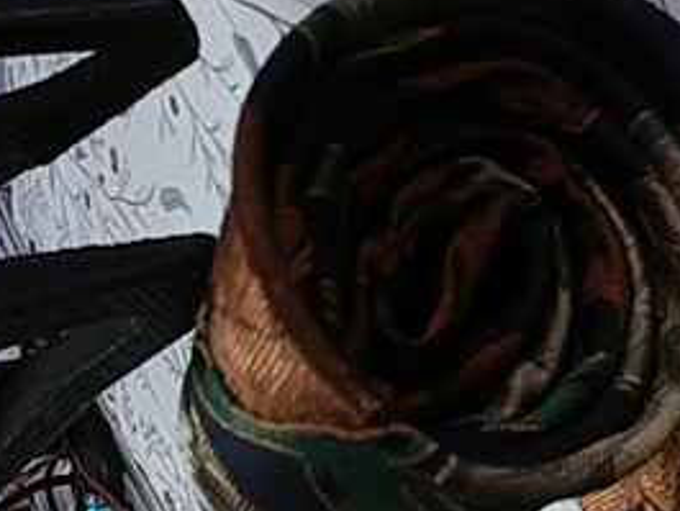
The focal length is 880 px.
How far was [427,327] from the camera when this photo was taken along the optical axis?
0.322 ft

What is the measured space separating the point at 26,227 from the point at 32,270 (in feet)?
1.600

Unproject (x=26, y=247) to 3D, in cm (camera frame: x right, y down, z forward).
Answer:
(-21.3, -0.3, 57.3)

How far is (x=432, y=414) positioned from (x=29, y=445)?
0.243ft

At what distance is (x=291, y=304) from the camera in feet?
0.286

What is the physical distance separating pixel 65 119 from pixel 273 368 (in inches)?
3.34

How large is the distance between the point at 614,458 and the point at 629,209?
0.103 ft

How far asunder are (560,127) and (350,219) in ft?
0.101

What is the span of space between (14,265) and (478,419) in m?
0.060

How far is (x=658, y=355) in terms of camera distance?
0.325ft

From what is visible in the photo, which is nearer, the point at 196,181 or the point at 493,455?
the point at 493,455

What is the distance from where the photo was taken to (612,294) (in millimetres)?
102

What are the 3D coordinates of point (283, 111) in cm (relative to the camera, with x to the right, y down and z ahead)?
(-0.6, -1.5, 9.4)

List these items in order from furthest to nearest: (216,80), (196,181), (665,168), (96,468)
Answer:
1. (96,468)
2. (196,181)
3. (216,80)
4. (665,168)

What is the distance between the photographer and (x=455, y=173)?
0.343 feet

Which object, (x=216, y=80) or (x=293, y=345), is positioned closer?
(x=293, y=345)

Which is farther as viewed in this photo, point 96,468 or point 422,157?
point 96,468

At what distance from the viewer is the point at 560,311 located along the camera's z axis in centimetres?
10.1

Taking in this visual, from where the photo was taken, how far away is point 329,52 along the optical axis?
97mm

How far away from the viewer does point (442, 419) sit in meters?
0.090

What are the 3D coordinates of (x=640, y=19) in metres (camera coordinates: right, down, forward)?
(0.040, -0.030, 0.108)

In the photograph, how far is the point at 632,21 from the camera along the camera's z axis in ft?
0.354

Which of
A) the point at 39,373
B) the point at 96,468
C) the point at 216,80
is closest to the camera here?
the point at 39,373
